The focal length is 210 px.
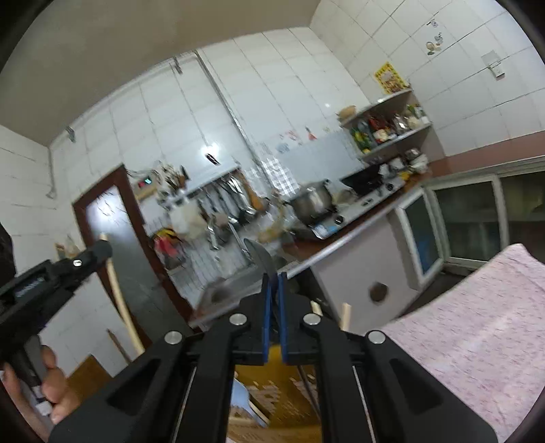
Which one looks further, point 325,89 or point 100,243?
point 325,89

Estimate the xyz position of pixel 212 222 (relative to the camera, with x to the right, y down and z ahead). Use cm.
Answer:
(-34.6, -0.7, 115.8)

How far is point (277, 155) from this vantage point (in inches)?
60.14

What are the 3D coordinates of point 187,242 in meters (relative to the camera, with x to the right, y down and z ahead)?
(-0.610, 0.136, 1.401)

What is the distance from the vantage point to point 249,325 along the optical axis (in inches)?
3.06

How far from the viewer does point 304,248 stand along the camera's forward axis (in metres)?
1.118

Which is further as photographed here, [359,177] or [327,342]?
[359,177]

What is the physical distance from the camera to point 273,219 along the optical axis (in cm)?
148.7

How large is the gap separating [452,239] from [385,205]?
0.610m

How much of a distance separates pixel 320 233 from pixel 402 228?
51.4 cm

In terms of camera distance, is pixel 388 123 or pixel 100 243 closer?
pixel 100 243

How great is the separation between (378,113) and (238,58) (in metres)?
1.360

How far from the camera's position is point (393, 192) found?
1.099 meters

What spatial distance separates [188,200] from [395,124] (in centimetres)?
166.4

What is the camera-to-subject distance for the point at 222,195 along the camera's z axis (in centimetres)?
136.9

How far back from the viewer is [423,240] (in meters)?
1.087

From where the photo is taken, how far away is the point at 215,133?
1452mm

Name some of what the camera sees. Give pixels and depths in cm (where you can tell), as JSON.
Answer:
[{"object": "gold box", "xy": [273, 385], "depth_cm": 19.5}, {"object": "grey metal utensil", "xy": [262, 256]}, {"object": "wooden stick", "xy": [117, 293]}, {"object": "pink patterned cloth", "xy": [477, 327]}]
